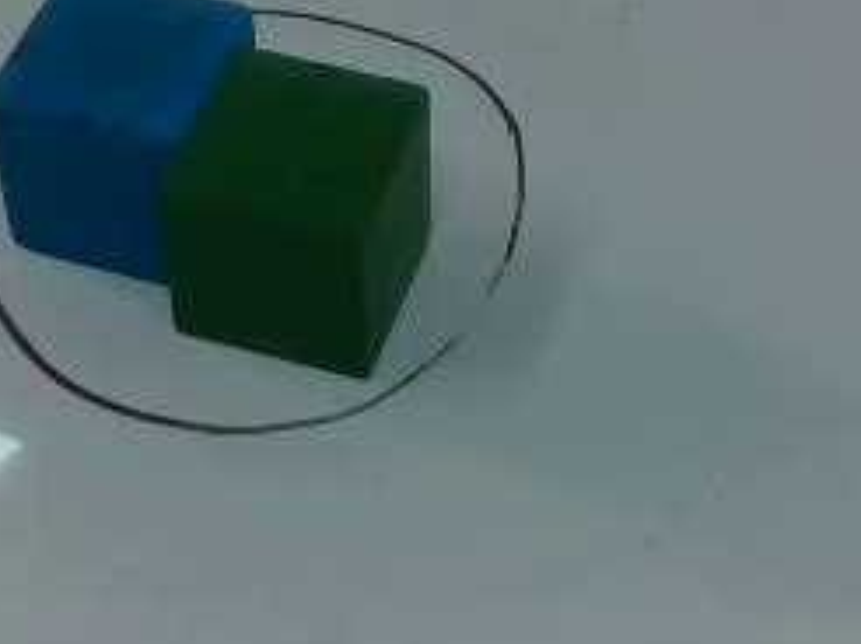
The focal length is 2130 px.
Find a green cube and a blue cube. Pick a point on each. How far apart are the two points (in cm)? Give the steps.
Green cube: at (295, 194), depth ≈ 46.7 cm
Blue cube: at (92, 103), depth ≈ 48.7 cm
Offset across the image ≈ 5.2 cm
Depth offset = 48.7 - 46.7 = 2.0 cm
Straight-line distance = √(offset across the image² + depth offset²) = √(5.2² + 2.0²) = 5.6 cm
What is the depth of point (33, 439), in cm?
49.3
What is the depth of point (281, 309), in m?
0.485
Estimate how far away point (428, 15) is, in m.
0.584
